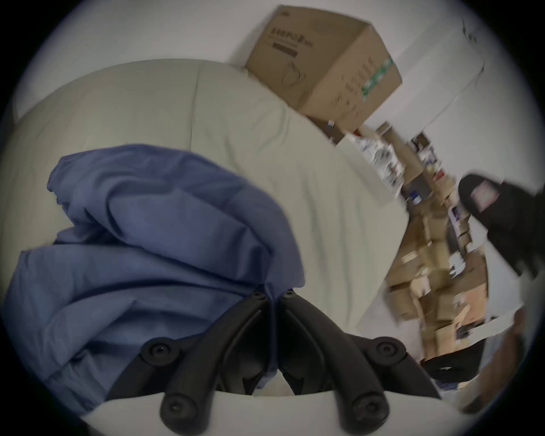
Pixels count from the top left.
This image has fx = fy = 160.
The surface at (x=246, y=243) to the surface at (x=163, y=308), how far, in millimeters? ~114 mm
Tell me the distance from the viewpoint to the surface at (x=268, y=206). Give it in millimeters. ~231 mm
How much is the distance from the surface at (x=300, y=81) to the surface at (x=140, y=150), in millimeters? ~615 mm
